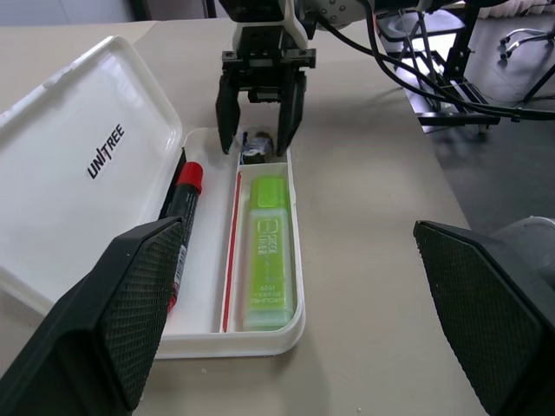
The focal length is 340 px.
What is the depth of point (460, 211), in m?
0.22
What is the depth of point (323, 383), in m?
0.14
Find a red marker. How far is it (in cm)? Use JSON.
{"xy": [189, 181], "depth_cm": 22.5}
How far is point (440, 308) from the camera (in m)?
0.09
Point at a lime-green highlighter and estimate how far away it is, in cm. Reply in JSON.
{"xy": [269, 299], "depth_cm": 16.4}
